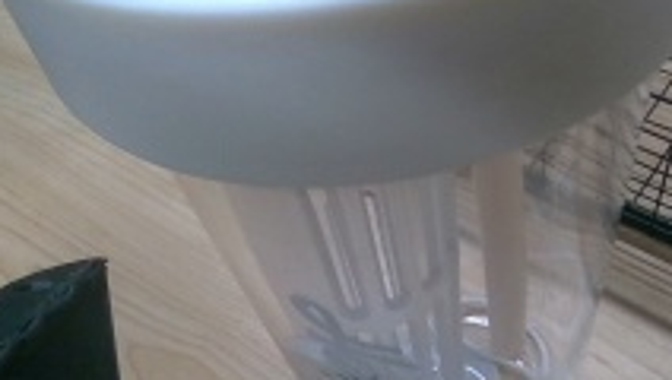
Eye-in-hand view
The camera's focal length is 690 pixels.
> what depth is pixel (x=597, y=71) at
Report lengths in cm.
Around 6.0 cm.
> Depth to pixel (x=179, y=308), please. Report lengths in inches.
Around 9.4 in.
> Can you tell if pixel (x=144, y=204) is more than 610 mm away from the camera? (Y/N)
N.
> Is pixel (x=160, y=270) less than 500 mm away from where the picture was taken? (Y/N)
Y.
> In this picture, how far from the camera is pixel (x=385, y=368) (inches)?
Around 4.7 in.
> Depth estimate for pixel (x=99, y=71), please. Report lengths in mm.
Around 66 mm.
